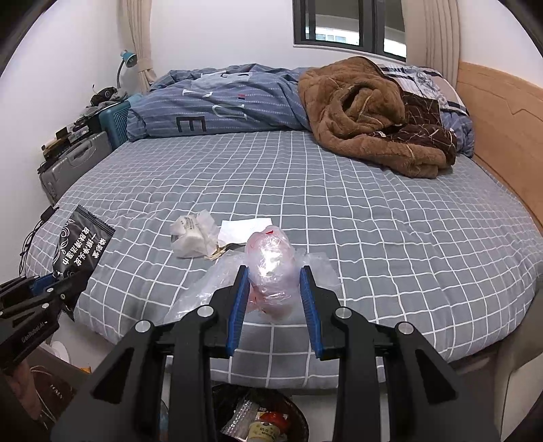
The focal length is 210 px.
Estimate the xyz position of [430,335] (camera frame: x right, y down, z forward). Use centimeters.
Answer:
(22.5, 16.8, 21.1)

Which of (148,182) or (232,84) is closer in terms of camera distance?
(148,182)

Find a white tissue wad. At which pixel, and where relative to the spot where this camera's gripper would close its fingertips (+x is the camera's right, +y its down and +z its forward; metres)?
[193, 238], offset (-0.140, -0.008, 0.202)

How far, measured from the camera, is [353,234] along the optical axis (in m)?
0.38

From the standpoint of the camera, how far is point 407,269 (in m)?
0.31

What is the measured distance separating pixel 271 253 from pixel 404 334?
0.08 meters

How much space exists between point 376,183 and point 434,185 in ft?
0.78

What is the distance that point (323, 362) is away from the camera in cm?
21.9

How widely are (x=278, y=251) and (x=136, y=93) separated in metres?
1.58

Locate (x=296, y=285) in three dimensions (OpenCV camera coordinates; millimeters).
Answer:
(11, 36, 116)

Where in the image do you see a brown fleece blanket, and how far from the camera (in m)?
(373, 116), 0.646 m

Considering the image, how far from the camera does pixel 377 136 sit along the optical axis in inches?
23.51

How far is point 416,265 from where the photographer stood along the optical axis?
313mm

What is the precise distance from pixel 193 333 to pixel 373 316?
0.27 metres

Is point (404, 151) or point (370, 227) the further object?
point (404, 151)

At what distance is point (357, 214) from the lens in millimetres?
420

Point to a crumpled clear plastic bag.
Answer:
[272, 269]

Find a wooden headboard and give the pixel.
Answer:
(502,136)

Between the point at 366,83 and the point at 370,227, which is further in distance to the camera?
the point at 366,83

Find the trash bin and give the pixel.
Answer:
(224, 401)

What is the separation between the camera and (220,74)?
0.89m

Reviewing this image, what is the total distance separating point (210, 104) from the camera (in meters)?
0.80
